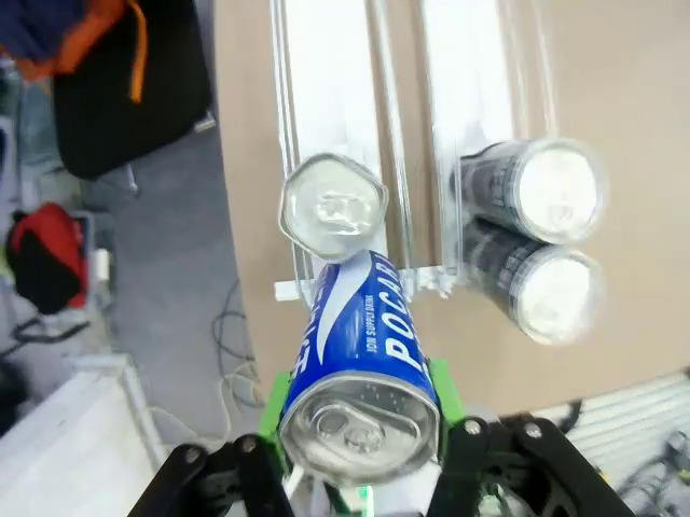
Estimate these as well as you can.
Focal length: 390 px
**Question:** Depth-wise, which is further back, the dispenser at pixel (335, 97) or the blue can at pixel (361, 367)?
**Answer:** The dispenser.

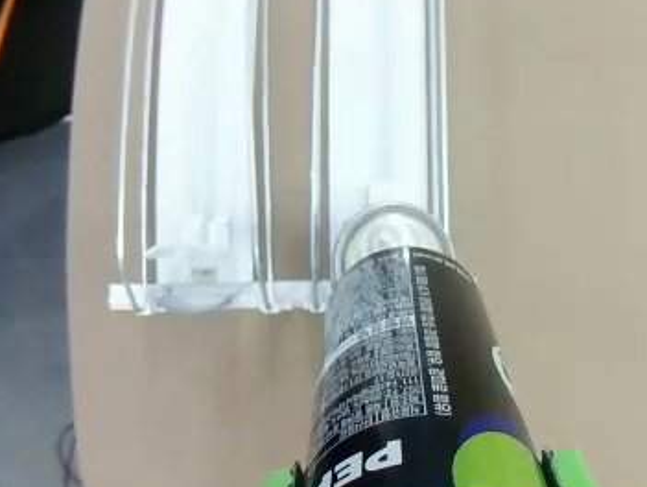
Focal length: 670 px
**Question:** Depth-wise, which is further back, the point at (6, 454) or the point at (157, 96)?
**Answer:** The point at (6, 454).

